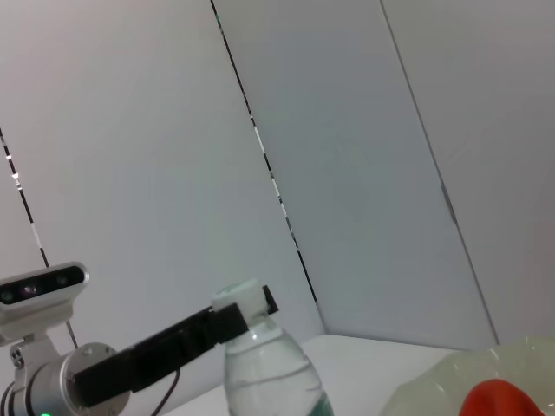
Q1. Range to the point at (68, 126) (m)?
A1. 0.826 meters

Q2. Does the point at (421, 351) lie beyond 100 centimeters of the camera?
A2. No

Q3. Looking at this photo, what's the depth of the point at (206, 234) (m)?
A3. 0.906 meters

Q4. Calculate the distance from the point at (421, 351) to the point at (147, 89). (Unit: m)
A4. 0.598 meters

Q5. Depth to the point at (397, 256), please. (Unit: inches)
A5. 28.4 inches

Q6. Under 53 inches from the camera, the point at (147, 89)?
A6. Yes

